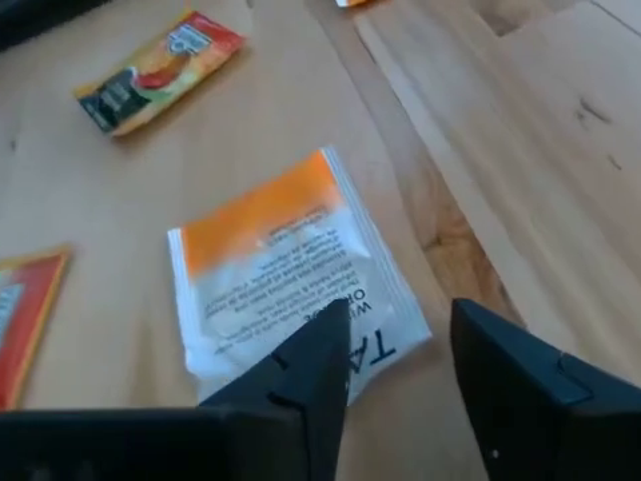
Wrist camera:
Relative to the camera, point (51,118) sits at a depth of 8 inches.
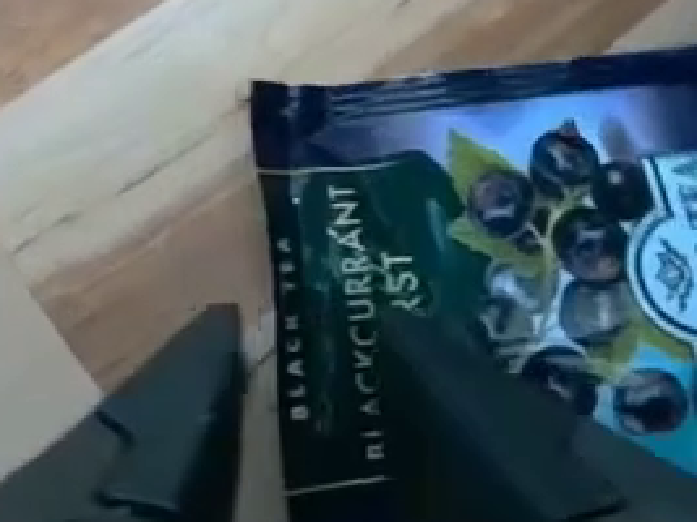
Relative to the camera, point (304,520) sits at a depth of 4 inches.
